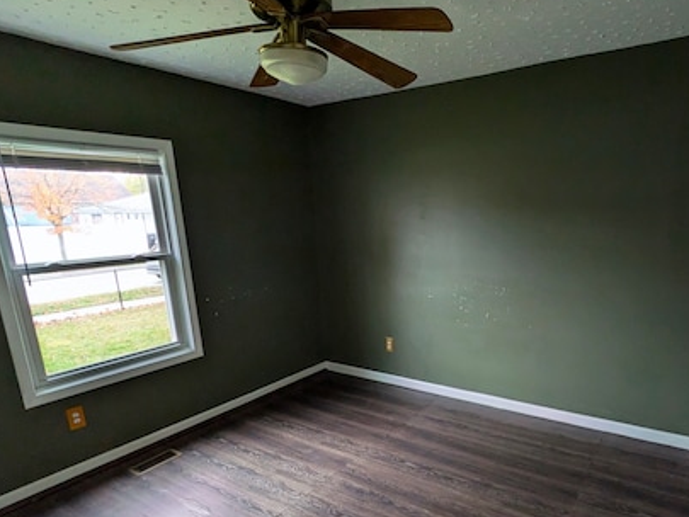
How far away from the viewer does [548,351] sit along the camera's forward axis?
258 centimetres

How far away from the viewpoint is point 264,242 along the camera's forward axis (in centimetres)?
339

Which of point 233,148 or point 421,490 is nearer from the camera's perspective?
point 421,490

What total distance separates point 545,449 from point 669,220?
1.52 meters

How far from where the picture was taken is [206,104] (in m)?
2.98

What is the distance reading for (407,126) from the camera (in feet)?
10.0

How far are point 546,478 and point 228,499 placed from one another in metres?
1.70

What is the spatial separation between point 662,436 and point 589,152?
179cm

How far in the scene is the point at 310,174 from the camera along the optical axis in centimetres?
369

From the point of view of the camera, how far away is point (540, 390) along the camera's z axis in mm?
2642

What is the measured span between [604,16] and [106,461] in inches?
141

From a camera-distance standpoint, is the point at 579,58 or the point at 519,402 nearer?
the point at 579,58

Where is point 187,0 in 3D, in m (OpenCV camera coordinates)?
(-0.62, -1.06, 1.83)

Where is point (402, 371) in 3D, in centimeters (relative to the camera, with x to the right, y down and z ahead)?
(51, 95, 337)

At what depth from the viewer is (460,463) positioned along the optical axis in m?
2.27

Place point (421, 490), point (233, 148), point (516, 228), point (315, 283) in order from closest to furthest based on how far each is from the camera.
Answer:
point (421, 490) → point (516, 228) → point (233, 148) → point (315, 283)

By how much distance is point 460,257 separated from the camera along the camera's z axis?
9.58 ft

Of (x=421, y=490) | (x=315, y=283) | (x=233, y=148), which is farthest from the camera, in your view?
(x=315, y=283)

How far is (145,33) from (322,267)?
84.3 inches

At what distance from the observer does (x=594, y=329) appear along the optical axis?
240 cm

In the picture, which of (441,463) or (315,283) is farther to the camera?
(315,283)

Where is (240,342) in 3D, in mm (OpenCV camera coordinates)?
(-760, 651, 3261)

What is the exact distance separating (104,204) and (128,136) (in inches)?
16.7
